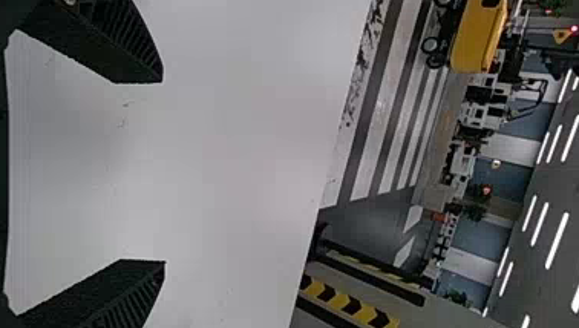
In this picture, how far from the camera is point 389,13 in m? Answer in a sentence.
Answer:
The picture puts point 389,13 at a depth of 2.71 metres.
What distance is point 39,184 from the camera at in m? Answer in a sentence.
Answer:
Point 39,184 is at a depth of 0.20 metres.
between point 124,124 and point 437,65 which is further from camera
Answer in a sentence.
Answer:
Of point 124,124 and point 437,65, the more distant from the viewpoint is point 437,65.
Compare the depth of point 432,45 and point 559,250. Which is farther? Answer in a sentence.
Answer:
When point 432,45 and point 559,250 are compared by camera distance, the farther is point 559,250.
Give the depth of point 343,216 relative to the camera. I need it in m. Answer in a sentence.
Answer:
Looking through the camera, point 343,216 is about 3.10 metres away.
